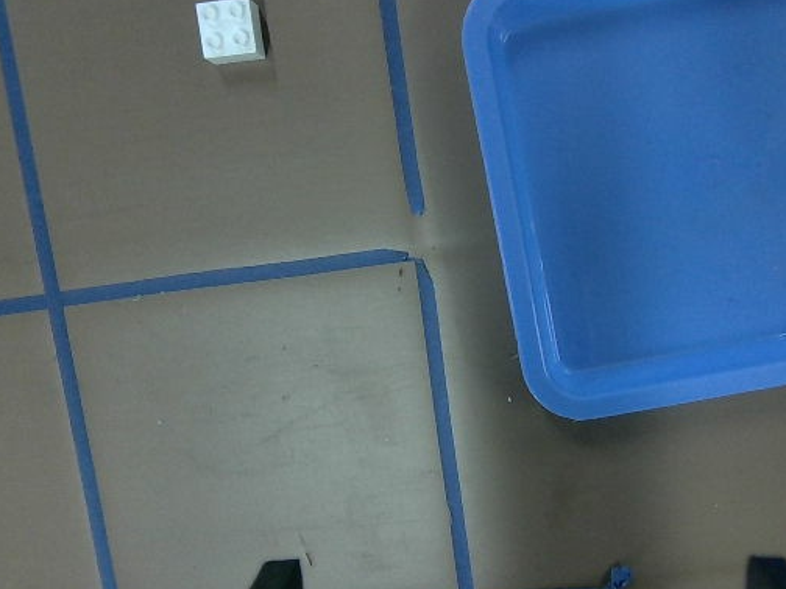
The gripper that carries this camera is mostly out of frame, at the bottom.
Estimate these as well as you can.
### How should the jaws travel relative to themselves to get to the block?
Left: 15.8 cm / up: 18.9 cm / forward: 28.9 cm

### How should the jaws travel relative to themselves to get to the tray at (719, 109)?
Right: 13.8 cm / up: 14.6 cm / forward: 30.4 cm

